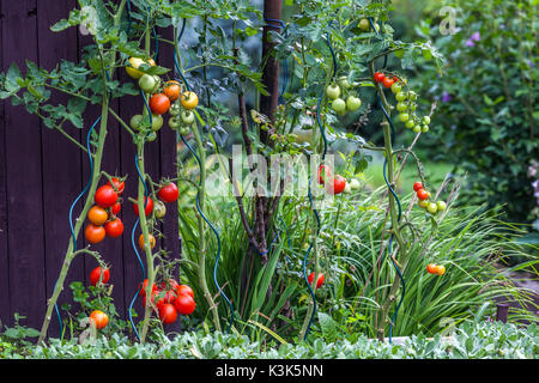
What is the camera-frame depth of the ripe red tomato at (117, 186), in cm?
498.7
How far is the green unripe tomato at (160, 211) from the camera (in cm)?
507.9
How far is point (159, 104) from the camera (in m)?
4.957
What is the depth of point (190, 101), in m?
4.981
